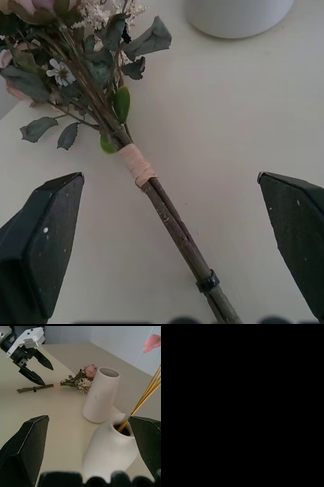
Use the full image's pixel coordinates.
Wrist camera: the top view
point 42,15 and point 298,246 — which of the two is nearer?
point 298,246

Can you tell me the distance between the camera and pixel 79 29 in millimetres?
173

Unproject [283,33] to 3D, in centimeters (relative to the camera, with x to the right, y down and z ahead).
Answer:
(9.3, -9.9, 20.8)

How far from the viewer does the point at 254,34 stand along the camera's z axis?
0.197 meters

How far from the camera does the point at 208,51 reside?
0.705 ft

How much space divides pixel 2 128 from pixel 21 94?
0.049 meters

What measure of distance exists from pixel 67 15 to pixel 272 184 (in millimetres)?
159

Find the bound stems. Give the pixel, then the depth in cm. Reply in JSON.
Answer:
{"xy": [162, 203], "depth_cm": 15.5}

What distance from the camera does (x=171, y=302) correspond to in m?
0.152

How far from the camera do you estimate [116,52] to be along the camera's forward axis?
17.3cm

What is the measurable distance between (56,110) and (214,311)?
0.608 feet

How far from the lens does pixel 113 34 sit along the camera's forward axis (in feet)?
0.521

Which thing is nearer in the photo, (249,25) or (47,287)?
(47,287)

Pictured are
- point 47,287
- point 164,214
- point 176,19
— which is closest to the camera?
point 47,287

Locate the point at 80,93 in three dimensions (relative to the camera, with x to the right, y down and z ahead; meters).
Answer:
(-0.057, -0.048, 0.185)

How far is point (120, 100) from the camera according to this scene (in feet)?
0.600

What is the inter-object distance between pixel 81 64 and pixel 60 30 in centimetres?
2.4

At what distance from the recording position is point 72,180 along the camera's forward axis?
8.9cm
